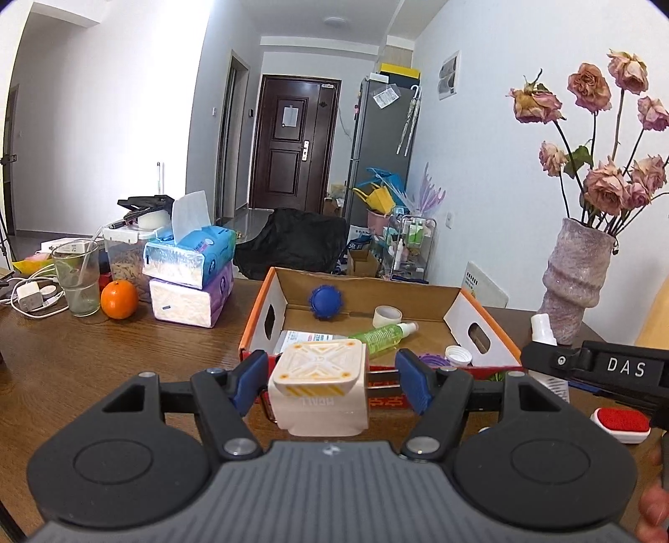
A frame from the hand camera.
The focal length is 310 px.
- Could you estimate how far point 332,398 is from the camera, in millimetres?
= 113
- How far away does the cream block at 320,386 sit from the point where this was shot, in millimetres?
= 112
- what is distance of the cardboard box at 460,293 to the camera
Report lengths in millimetres.
= 513
- what depth is point 106,182 at
Report lengths in millimetres.
= 2312
